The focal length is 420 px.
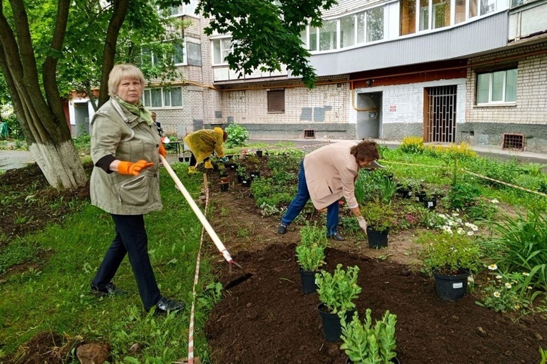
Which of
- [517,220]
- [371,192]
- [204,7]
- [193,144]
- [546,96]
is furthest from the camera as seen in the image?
[546,96]

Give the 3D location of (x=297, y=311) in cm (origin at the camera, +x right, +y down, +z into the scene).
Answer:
(16, 84, 274)

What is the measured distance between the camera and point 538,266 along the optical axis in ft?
9.62

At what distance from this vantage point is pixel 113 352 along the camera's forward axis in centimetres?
268

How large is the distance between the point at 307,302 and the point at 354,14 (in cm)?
1756

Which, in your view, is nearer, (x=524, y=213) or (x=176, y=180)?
(x=176, y=180)

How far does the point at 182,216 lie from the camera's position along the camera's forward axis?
5.92m

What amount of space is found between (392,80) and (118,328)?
16.7 meters

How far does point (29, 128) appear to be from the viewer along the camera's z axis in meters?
6.66

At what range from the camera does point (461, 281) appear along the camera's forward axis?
2859mm

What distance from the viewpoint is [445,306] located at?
279 cm

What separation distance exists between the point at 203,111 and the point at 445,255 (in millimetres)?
21666

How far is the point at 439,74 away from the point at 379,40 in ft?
9.31

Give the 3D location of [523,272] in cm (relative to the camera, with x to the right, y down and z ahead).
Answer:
(184, 66, 311)

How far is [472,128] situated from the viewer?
593 inches

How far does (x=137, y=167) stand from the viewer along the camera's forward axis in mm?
2713

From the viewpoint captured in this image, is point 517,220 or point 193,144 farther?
point 193,144

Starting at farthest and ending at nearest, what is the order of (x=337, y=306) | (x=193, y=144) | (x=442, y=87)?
1. (x=442, y=87)
2. (x=193, y=144)
3. (x=337, y=306)

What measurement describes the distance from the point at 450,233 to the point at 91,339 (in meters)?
2.71

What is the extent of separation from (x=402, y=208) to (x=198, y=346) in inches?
146

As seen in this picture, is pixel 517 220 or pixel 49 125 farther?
pixel 49 125

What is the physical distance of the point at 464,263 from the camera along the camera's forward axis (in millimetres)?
2945

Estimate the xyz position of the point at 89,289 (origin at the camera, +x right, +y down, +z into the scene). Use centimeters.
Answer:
(-158, 92, 363)
